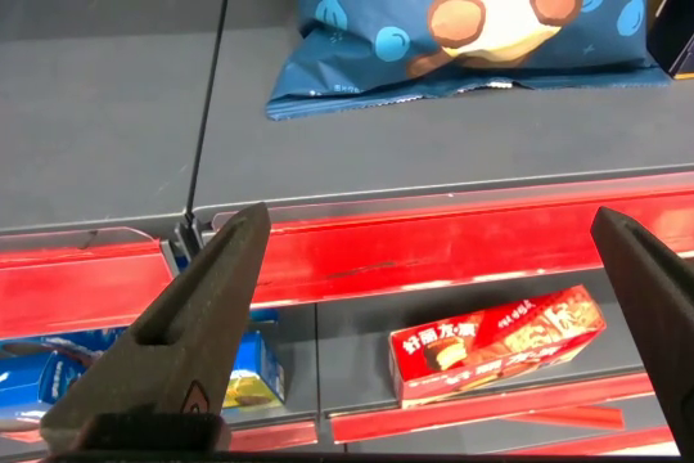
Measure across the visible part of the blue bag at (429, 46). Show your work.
Real size ≈ 17.2 cm
Endpoints: (288, 60), (645, 26)
Apparent size = √((645 − 288)² + (60 − 26)²) = 359 px
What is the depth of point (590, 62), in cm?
20.9
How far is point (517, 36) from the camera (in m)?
0.181
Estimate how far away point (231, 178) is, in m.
0.182
